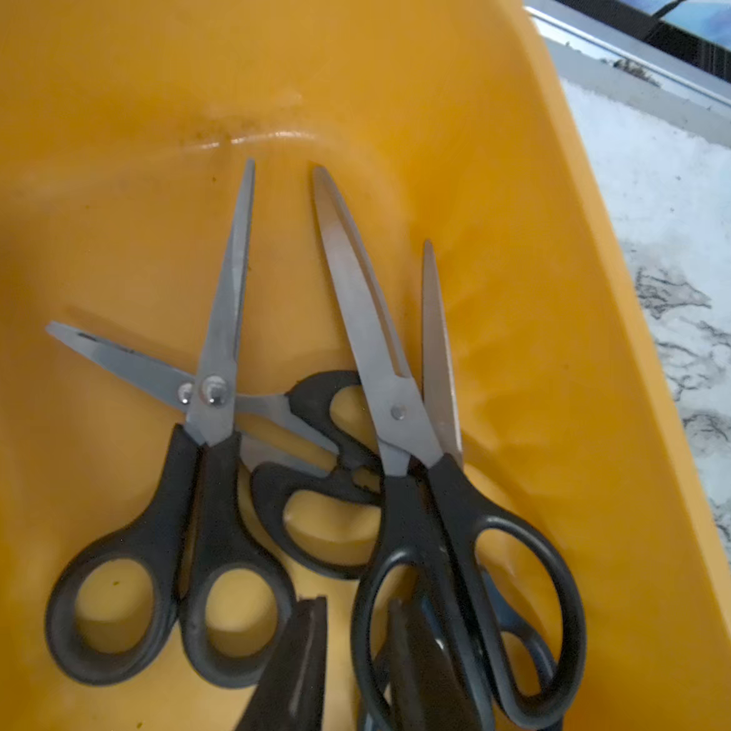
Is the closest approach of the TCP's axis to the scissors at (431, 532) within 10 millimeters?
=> no
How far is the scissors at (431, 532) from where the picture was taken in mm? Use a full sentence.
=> The scissors at (431, 532) sits 116 millimeters from the camera.
